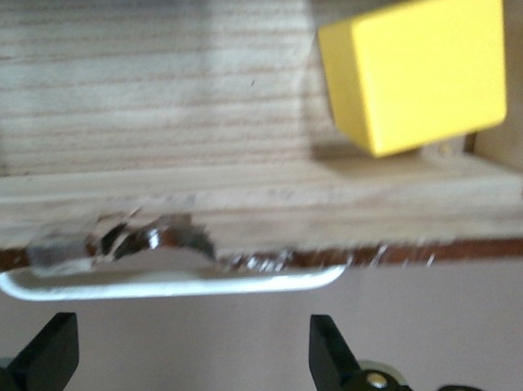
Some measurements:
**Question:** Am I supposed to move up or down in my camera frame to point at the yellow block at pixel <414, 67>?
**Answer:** up

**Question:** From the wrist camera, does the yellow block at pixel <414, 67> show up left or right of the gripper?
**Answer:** right

